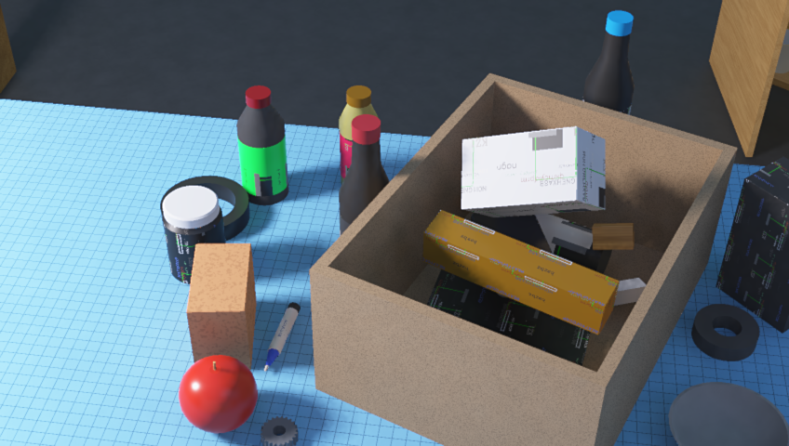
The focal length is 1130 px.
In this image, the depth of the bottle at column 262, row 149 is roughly 1.36m.
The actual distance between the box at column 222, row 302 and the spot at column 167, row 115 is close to 0.49m.
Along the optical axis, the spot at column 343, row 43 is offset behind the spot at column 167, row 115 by 1.35m.
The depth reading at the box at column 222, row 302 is 1.16m.
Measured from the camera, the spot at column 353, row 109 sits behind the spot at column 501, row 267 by 0.23m.
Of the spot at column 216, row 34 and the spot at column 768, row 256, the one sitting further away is the spot at column 216, row 34.
